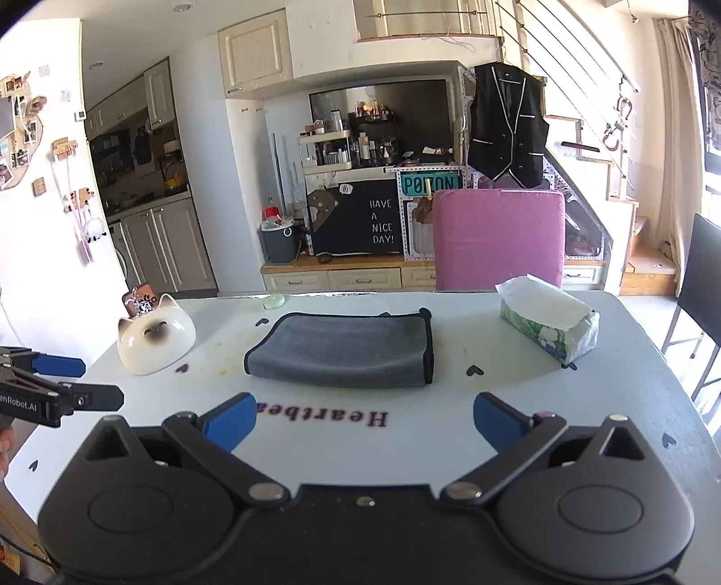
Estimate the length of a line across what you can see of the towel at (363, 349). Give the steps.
True size ≈ 30.0 cm
Endpoints: (245, 354), (432, 347)
Apparent size = √((432 - 245)² + (354 - 347)²) = 187 px
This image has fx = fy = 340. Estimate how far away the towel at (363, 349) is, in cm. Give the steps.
Depth = focal length · true size / apparent size = 340 · 30.0 / 187 = 54.5 cm
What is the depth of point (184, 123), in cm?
176.1
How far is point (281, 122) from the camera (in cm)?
215.4
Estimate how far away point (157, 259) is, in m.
2.405
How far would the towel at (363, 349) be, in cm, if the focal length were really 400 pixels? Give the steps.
Depth = focal length · true size / apparent size = 400 · 30.0 / 187 = 64.2 cm
